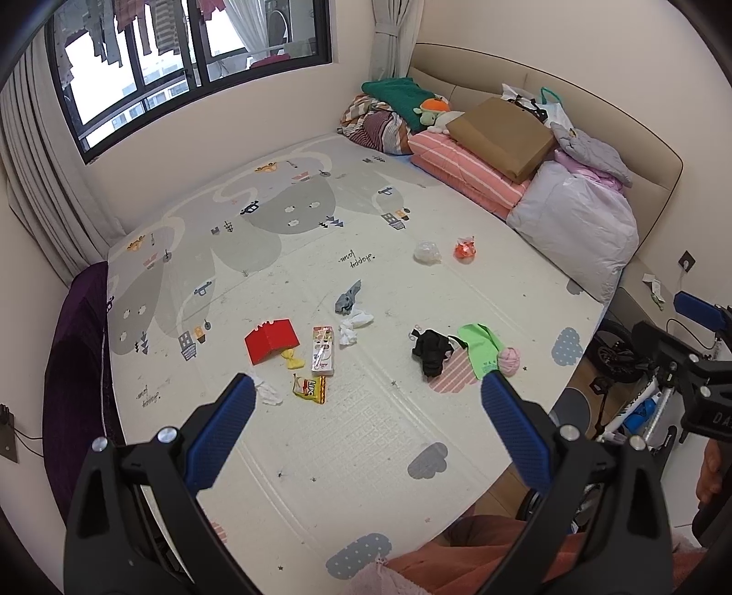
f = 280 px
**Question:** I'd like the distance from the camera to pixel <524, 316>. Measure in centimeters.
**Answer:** roughly 76.5 cm

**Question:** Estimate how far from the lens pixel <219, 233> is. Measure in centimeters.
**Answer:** roughly 100.2 cm

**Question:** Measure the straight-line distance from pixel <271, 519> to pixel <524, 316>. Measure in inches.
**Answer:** roughly 34.6 in

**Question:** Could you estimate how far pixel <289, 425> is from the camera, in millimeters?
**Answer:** roughly 597 mm

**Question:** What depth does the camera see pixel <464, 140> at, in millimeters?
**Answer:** roughly 996 mm

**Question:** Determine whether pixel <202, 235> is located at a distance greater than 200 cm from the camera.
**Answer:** nope

